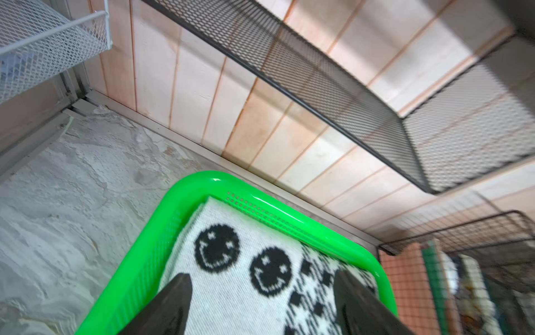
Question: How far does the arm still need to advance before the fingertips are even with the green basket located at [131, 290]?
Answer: Approximately 4.8 centimetres.

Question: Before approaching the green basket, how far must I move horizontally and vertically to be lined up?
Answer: 12.4 centimetres left and 8.5 centimetres down should do it.

